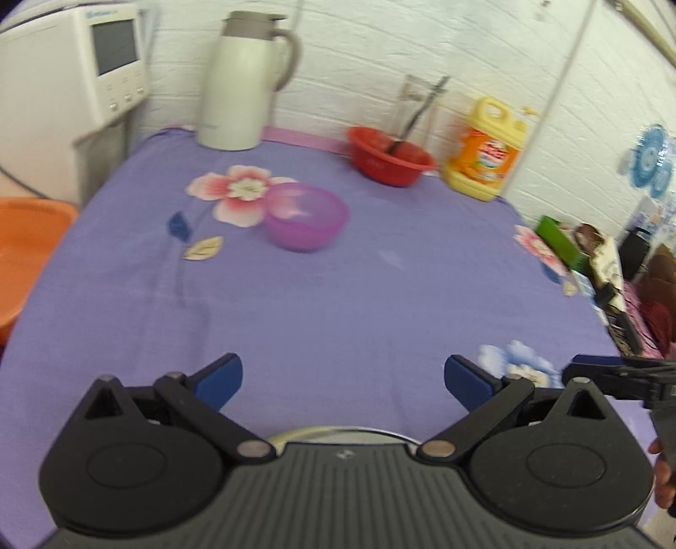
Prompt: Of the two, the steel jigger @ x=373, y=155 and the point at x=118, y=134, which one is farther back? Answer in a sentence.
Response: No steel jigger in view, so I can't say.

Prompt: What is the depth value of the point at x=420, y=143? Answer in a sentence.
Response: The camera is 0.546 m from the point at x=420, y=143.

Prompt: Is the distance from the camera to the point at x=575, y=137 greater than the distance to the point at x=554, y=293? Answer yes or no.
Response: yes

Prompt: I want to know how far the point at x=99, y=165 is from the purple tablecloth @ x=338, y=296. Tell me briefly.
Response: ~0.540 m

